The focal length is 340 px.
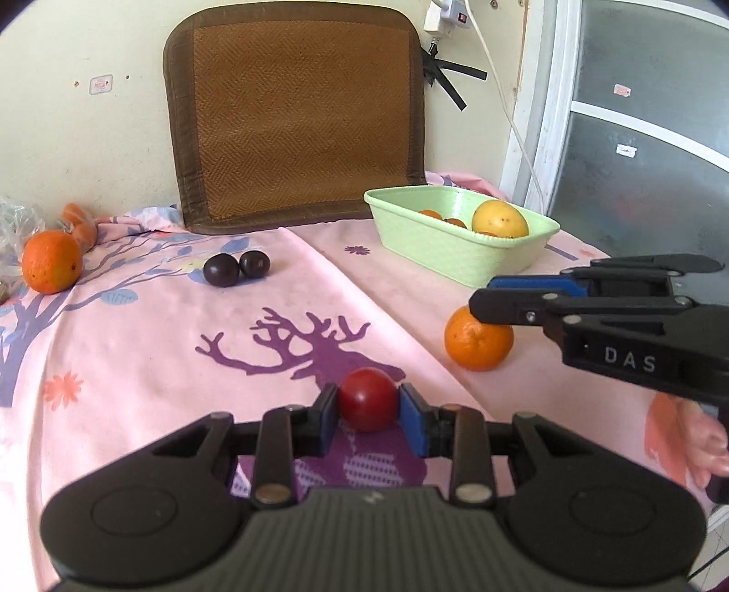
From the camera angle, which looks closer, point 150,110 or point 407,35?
point 150,110

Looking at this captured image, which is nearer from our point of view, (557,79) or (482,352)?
(482,352)

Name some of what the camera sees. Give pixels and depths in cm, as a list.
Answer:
- red plum (368, 404): 14.1 cm
- orange (479, 339): 18.3 cm

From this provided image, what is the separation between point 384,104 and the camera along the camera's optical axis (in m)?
0.451

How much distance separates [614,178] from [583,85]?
0.652ft

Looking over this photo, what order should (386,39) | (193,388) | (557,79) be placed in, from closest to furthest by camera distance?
(193,388) → (386,39) → (557,79)

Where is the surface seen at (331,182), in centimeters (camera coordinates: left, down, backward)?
(6.3, -19.8, -48.4)

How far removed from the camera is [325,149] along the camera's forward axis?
0.452m

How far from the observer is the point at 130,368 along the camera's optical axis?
16.5 cm

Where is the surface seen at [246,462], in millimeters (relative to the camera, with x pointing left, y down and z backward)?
(55, 65, -131)

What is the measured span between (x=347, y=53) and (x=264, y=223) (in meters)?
0.280

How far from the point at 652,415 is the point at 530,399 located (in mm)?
112

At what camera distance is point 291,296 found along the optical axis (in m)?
0.250

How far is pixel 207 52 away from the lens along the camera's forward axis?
29.6 cm

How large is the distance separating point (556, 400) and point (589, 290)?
0.235 ft

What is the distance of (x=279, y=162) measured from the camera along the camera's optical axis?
1.418ft

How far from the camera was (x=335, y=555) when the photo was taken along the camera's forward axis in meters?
0.043

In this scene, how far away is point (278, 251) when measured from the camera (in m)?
0.318
